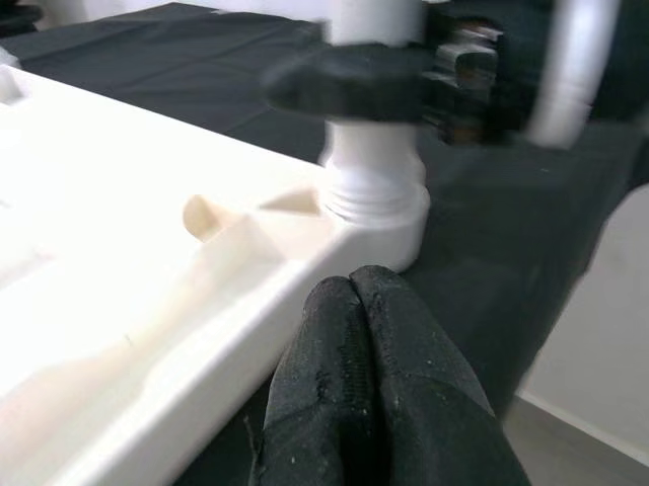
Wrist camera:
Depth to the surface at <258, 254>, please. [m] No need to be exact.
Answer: 0.22 meters
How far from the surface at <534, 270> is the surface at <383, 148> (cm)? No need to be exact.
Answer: 12 centimeters
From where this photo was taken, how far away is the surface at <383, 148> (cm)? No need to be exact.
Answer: 17 centimeters
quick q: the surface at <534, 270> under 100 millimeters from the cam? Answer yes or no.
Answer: No
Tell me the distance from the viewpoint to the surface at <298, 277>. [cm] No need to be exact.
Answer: 16 centimeters
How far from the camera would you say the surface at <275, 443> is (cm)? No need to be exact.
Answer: 6 centimeters
